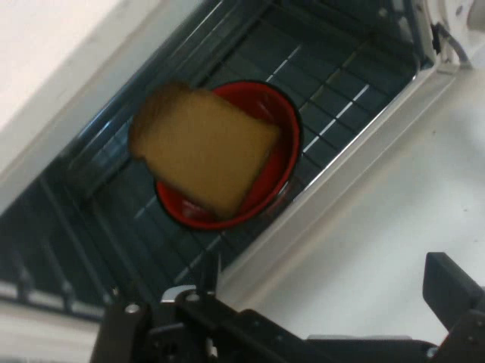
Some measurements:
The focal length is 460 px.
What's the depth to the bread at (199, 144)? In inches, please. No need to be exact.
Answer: 17 inches
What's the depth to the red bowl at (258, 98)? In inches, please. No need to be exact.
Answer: 17 inches
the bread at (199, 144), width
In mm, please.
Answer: 127 millimeters
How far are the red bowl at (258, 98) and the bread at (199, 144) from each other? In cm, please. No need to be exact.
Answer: 7 centimeters
